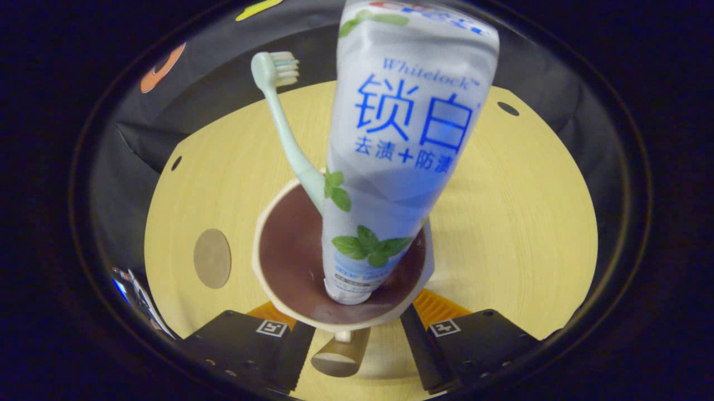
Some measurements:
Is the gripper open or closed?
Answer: The gripper is open, with its two fingers spread apart.
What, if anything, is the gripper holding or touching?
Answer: The gripper appears to be holding or touching a cup that contains a toothbrush and a tube.
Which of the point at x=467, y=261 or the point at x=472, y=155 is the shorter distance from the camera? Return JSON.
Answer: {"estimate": "point at x=467, y=261"}
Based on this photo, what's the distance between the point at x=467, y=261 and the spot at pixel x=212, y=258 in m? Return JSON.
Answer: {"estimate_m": 0.318}
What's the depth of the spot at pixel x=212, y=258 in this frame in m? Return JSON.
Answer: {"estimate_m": 0.176}
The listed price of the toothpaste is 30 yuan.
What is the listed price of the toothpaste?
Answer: 30 yuan
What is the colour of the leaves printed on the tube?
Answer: Green
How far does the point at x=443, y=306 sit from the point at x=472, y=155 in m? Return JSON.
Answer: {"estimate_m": 0.204}
